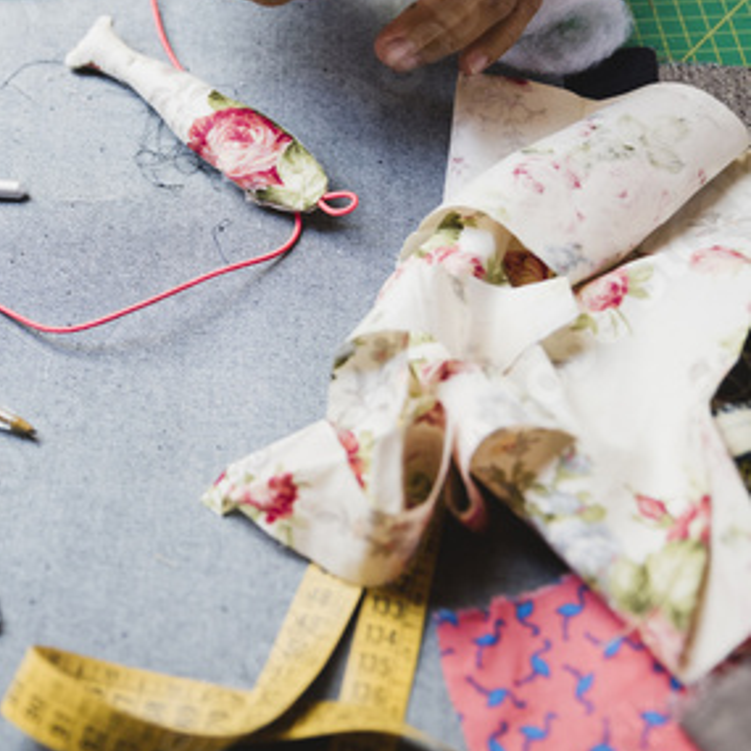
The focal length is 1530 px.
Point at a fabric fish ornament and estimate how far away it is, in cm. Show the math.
Position in the image: (212, 125)
Endpoints: (85, 35), (325, 204)
Apparent span = √((325 − 85)² + (204 − 35)²) = 294 px
Physical span ≈ 12.6 cm
Distance from the camera = focal length × physical span / apparent span = 1530 × 12.6 / 294 = 65.6 cm
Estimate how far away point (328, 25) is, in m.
0.724
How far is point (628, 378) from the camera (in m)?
0.570
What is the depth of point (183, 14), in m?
0.727
